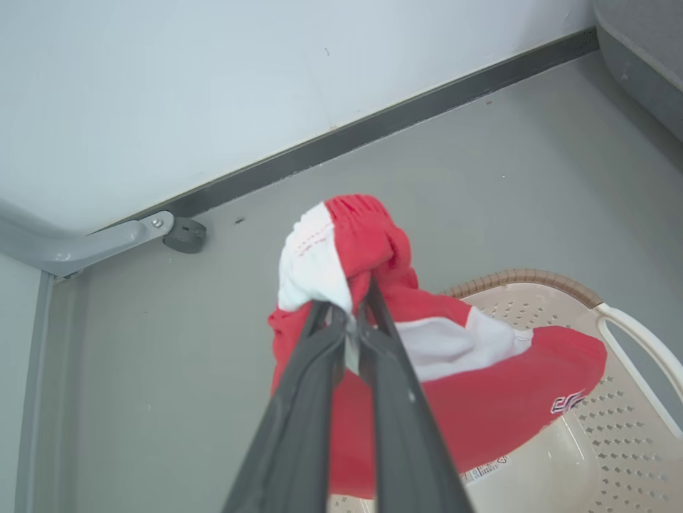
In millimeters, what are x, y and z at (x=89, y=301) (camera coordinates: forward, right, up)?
(569, -420, -75)

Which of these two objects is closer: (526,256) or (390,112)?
(526,256)

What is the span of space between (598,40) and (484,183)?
268 millimetres

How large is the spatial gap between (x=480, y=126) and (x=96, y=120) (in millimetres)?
536

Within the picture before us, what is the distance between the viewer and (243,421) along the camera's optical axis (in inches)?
17.07

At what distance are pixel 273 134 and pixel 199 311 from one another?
288mm

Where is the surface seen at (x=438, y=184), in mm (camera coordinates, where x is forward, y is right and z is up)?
(523, 146, 108)

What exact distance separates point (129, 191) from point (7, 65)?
205mm

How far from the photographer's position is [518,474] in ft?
1.099

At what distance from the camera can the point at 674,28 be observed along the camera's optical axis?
14.21 inches

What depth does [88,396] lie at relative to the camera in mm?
493

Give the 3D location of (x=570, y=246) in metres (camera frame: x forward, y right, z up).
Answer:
(0.441, 0.299, 0.014)

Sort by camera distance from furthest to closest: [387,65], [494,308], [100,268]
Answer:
[100,268]
[387,65]
[494,308]

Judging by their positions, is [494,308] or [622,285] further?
[622,285]

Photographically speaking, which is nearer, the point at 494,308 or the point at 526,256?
the point at 494,308

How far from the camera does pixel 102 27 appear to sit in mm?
351

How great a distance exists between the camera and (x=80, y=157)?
1.496 feet

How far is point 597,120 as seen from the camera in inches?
20.02

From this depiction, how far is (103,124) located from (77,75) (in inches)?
2.49

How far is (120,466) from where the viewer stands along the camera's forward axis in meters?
0.438

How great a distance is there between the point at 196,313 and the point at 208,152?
0.238 meters

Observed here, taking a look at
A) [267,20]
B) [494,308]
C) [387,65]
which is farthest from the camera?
[387,65]

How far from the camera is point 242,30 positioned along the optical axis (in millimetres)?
397
